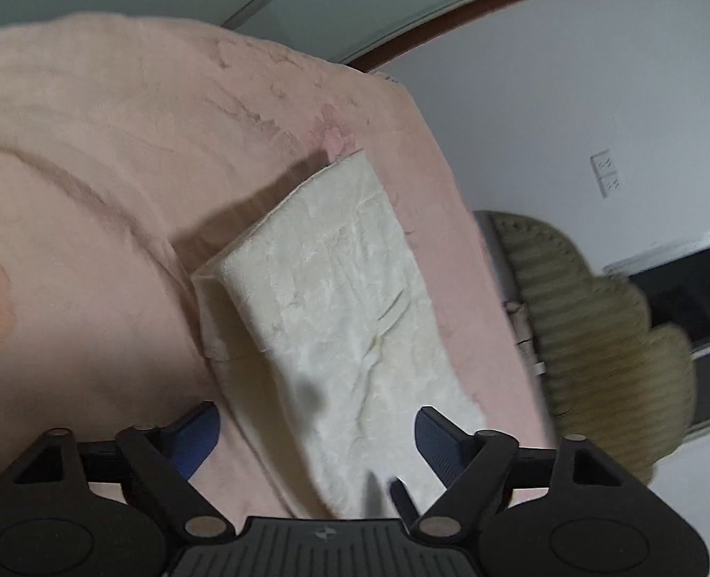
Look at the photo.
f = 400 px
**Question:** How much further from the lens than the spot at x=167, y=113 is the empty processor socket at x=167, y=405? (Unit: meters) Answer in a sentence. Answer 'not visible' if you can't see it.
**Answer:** not visible

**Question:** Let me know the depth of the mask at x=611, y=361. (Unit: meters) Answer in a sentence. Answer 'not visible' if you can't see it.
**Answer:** not visible

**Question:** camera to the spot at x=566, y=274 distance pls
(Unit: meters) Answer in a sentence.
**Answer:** From the lens, the spot at x=566, y=274 is about 1.48 m away.

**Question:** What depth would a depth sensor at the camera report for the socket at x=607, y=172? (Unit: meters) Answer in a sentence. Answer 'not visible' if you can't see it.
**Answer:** As far as I can tell, the socket at x=607, y=172 is 1.30 m from the camera.

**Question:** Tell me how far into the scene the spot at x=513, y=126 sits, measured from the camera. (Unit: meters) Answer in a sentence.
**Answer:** From where the picture was taken, the spot at x=513, y=126 is about 1.38 m away.

